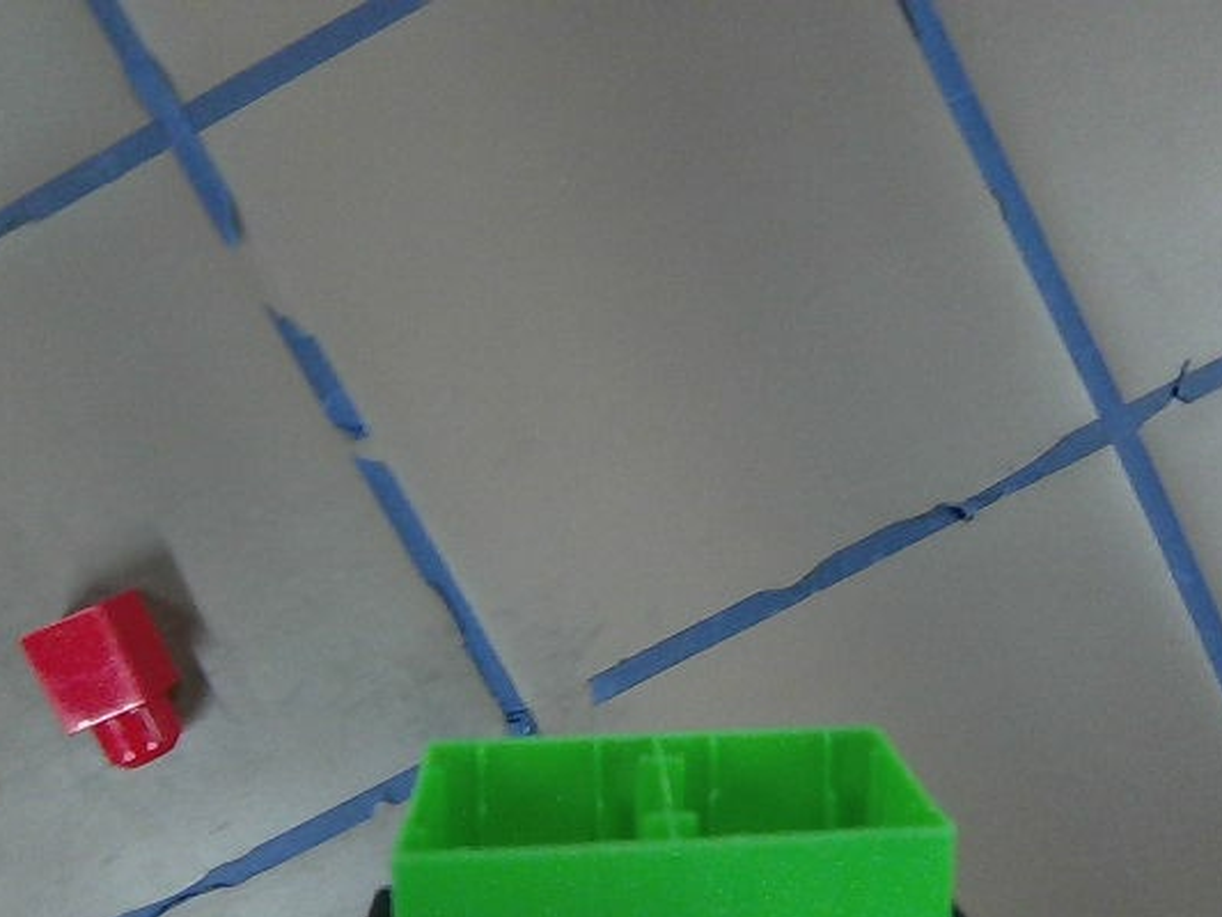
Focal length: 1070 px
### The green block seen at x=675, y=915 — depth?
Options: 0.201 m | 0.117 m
0.117 m

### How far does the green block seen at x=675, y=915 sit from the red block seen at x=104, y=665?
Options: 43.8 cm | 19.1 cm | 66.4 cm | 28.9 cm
28.9 cm

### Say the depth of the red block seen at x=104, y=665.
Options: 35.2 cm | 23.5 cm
35.2 cm

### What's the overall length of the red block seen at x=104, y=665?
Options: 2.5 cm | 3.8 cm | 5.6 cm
5.6 cm

